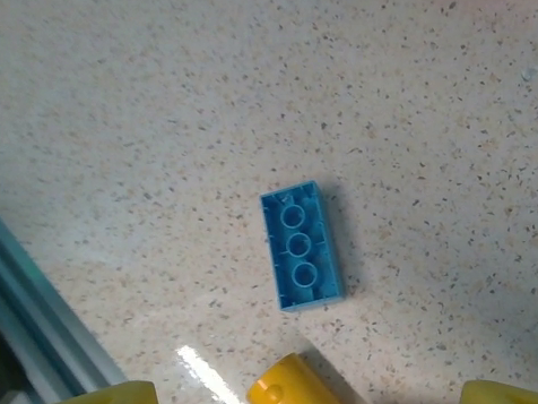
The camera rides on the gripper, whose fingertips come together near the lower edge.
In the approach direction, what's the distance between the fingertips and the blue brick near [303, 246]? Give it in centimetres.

14.3 centimetres

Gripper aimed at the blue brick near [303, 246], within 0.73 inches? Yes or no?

no

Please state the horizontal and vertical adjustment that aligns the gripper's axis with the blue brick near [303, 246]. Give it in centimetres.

0.1 centimetres left / 3.6 centimetres down

